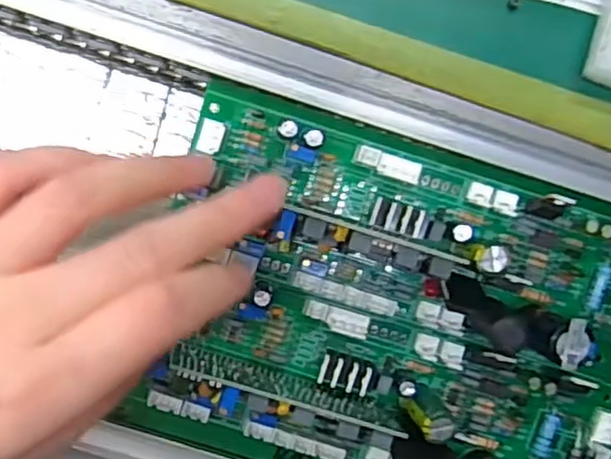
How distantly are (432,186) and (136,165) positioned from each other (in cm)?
12.7

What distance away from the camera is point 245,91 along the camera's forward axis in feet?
0.809

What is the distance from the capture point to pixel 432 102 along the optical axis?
0.808 feet

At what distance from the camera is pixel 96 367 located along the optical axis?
154mm

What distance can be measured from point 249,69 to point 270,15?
0.021 meters

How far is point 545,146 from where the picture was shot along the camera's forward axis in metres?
0.254

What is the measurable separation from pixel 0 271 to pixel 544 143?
192 millimetres

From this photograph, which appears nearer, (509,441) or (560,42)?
(560,42)

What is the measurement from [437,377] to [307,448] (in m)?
0.057

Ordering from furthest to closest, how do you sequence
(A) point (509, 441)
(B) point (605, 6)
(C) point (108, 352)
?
(A) point (509, 441) → (B) point (605, 6) → (C) point (108, 352)

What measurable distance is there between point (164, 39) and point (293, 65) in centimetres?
4.8

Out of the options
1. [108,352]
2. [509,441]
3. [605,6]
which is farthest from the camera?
[509,441]

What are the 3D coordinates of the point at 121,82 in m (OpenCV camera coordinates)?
(-0.095, -0.076, 0.331)

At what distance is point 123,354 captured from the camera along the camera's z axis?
15.5 centimetres

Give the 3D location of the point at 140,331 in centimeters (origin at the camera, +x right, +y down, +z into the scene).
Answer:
(-4.0, 2.5, 15.6)

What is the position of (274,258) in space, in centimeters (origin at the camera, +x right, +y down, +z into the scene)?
(-1.3, 1.1, 25.3)

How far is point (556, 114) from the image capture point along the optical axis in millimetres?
243

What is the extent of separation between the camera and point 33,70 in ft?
1.051

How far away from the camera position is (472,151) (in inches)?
9.99

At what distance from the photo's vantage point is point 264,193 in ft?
0.624

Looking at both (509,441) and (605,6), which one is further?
(509,441)

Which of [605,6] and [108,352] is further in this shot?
[605,6]

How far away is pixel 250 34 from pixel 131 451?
0.161 meters
